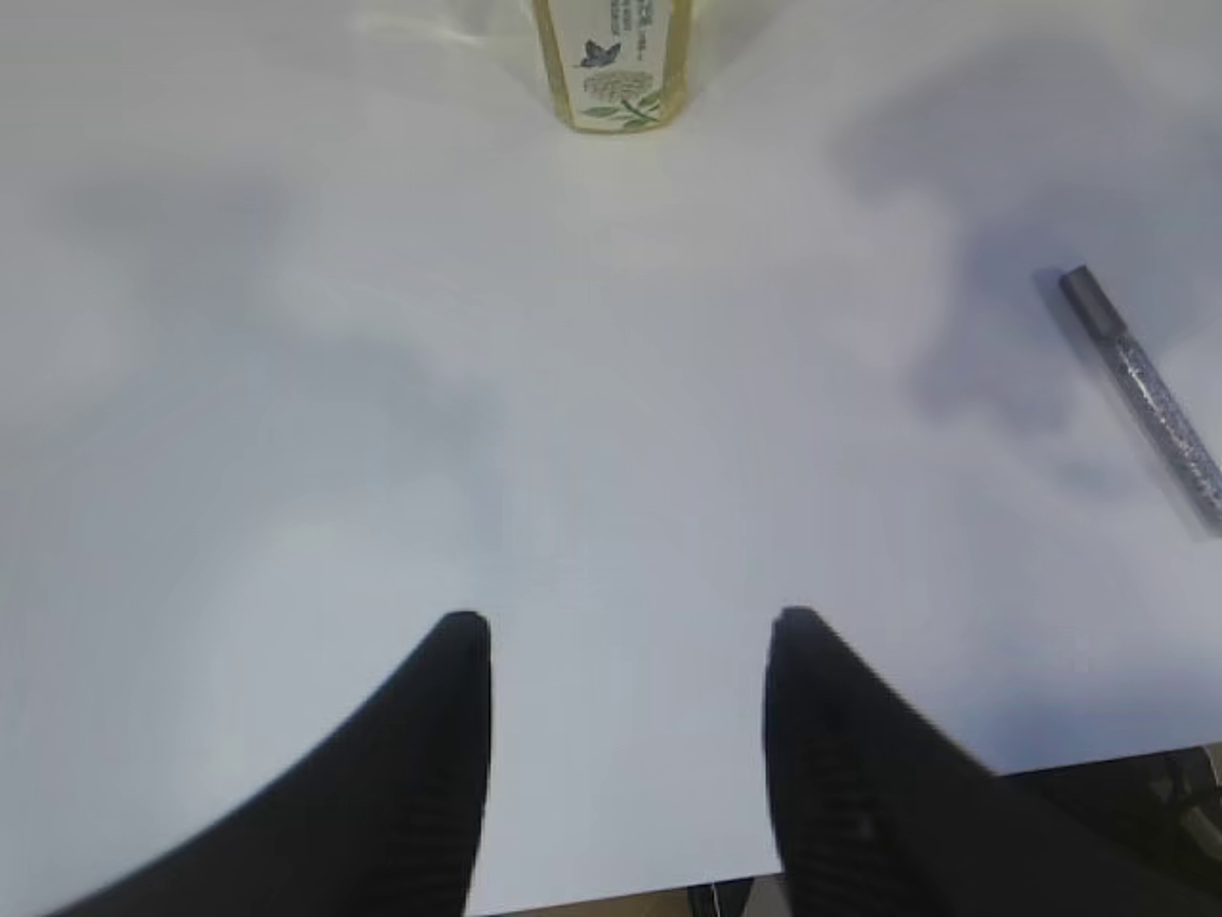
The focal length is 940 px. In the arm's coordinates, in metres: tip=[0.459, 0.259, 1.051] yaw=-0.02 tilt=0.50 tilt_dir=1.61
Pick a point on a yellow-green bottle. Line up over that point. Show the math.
Yellow-green bottle: at (613, 52)
Spot straight below the gripper: (639, 589)
Gap right in the image ≈ -0.011 m
Gap up in the image ≈ 0.204 m
Image right, in the arm's axes = (cos(yaw), sin(yaw)) = (cos(-0.02), sin(-0.02)) = (1.000, -0.020)
Image up, in the arm's axes = (-sin(yaw), cos(yaw)) = (0.020, 1.000)
Move = gap right * image right + gap up * image up = -0.011 * (1.000, -0.020) + 0.204 * (0.020, 1.000) = (-0.007, 0.204) m
New position = tip + move = (0.459, 0.259) + (-0.007, 0.204) = (0.452, 0.463) m
Distance to move = sqrt((-0.007)^2 + 0.204^2) = 0.204 m
Lined up before the move (within 0.02 m)? 0.204 >= 0.02, so no
